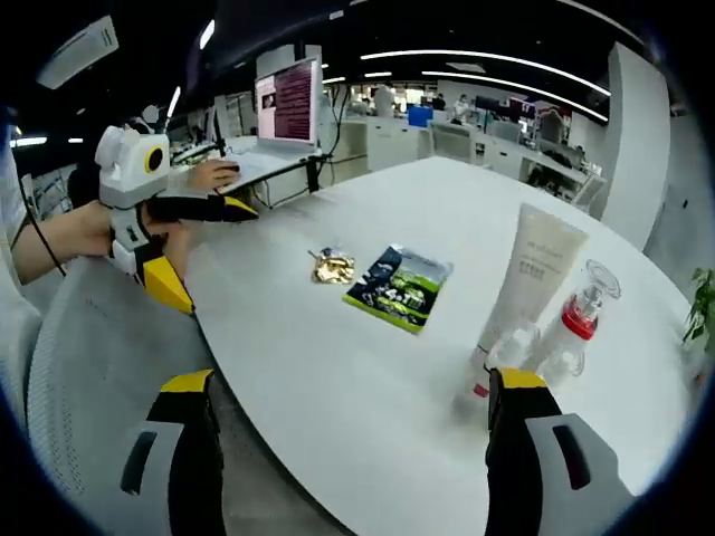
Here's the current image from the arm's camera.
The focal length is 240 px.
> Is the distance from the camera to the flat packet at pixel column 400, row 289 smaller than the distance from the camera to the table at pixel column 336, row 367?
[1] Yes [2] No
2
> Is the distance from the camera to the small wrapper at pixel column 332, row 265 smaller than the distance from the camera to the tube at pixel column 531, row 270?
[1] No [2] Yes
1
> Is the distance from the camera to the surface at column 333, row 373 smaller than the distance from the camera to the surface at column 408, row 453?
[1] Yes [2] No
2
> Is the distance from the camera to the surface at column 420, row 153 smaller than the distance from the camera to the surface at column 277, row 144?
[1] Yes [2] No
2
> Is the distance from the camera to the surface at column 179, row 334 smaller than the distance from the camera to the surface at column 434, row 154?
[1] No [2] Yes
2
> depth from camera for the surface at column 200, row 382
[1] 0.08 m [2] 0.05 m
1
